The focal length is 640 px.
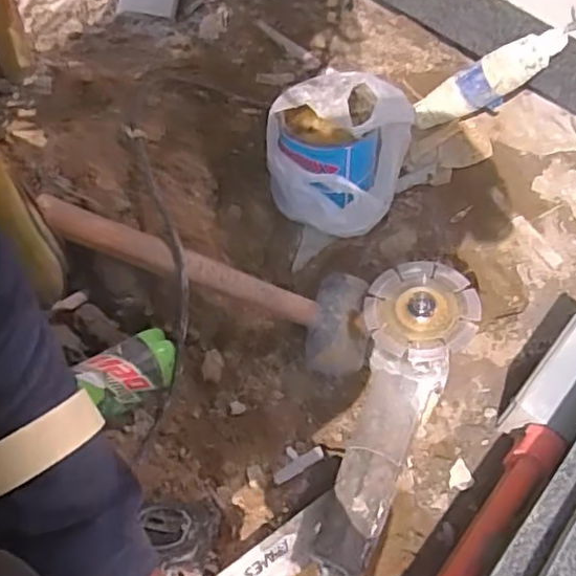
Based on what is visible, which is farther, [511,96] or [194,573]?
[511,96]

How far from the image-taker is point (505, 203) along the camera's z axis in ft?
2.537

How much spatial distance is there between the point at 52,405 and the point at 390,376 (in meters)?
0.330

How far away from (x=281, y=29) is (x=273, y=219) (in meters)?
0.365

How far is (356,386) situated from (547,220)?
0.315 m

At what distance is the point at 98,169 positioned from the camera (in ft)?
2.002

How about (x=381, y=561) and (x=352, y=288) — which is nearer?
(x=381, y=561)

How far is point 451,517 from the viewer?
0.587 m

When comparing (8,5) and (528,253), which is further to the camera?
(528,253)

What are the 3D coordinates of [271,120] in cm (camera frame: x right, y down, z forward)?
(-1.6, -17.0, 65.5)

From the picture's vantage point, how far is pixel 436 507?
0.595 metres

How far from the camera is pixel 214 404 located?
0.660 m

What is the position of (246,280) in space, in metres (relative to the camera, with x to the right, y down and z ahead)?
(-0.039, -0.008, 0.625)

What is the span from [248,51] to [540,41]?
42.4cm

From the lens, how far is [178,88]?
2.513ft

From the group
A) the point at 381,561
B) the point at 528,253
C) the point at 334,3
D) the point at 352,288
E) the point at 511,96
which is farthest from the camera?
the point at 334,3

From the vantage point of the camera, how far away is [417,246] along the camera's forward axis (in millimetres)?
762

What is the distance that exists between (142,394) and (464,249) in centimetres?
39.8

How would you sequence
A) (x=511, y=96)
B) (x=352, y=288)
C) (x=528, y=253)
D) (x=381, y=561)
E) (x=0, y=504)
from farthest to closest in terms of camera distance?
(x=511, y=96)
(x=528, y=253)
(x=352, y=288)
(x=381, y=561)
(x=0, y=504)

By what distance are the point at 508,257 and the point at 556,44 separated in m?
0.242

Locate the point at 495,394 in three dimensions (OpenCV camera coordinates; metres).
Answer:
(0.213, 0.109, 0.649)

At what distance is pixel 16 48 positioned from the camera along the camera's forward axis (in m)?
0.635

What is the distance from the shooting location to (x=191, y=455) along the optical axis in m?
0.627
